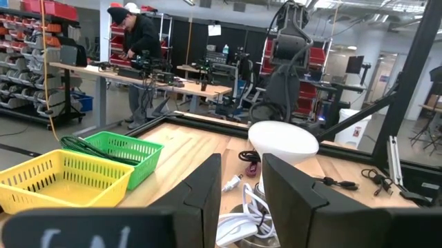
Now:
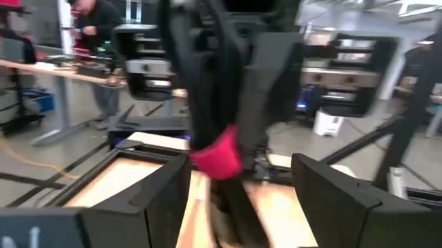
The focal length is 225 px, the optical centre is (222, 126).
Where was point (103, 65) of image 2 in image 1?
[139, 69]
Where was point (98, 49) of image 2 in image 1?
[137, 56]
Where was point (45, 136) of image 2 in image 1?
[85, 130]
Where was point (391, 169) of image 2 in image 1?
[391, 137]
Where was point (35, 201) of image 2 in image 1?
hidden
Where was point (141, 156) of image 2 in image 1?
[182, 122]
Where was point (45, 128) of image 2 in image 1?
[84, 124]
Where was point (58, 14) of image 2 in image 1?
[98, 31]
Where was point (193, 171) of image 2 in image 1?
[222, 135]
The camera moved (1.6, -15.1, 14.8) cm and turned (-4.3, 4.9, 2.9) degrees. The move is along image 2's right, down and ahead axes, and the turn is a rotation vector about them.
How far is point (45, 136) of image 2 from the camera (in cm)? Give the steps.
Same point in image 1: (85, 130)
Lens distortion: small
Corrected for the turn = (85, 130) rotated by (4.3, -4.9, -2.9) degrees = (57, 121)
Parallax in y = 121 − 136 = -15 px
Pixels from centre = 121 − 126 = -5 px
Depth = (focal length × move down − pixels from centre × move ahead) ÷ parallax = (225 × (-15.1) − (-5) × 14.8) ÷ (-15) = (-3397.5 − (-74)) ÷ (-15) = -3323.5 ÷ (-15) = 221.6 cm
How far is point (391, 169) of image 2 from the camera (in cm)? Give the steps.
Same point in image 1: (391, 137)
Lens distortion: small
Corrected for the turn = (391, 137) rotated by (4.3, -4.9, -2.9) degrees = (363, 112)
Parallax in y = 112 − 169 = -57 px
Pixels from centre = 112 − 126 = -14 px
Depth = (focal length × move down − pixels from centre × move ahead) ÷ parallax = (225 × (-15.1) − (-14) × 14.8) ÷ (-57) = (-3397.5 − (-207.2)) ÷ (-57) = -3190.3 ÷ (-57) = 56.0 cm
